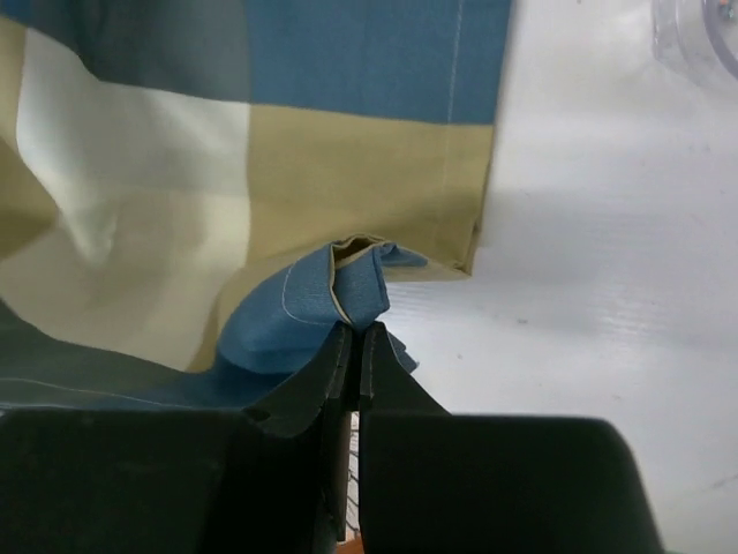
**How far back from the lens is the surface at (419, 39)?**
Approximately 0.237m.

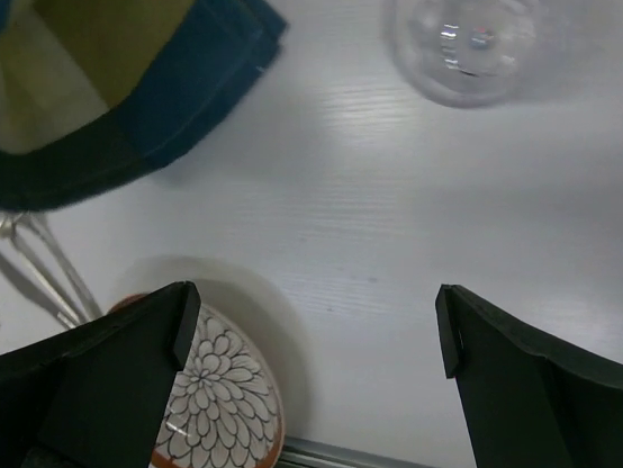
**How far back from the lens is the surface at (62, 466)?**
Approximately 0.083m.

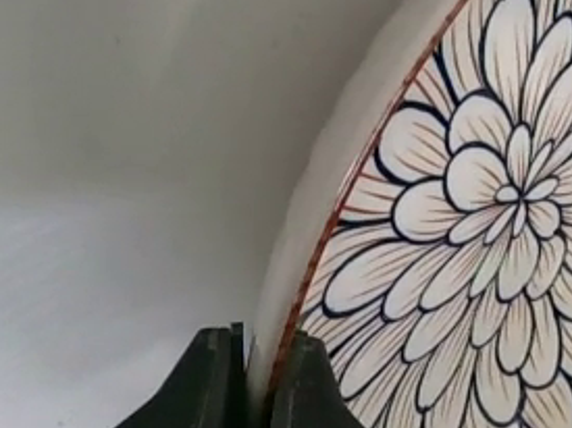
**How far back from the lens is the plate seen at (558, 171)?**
Approximately 0.196m.

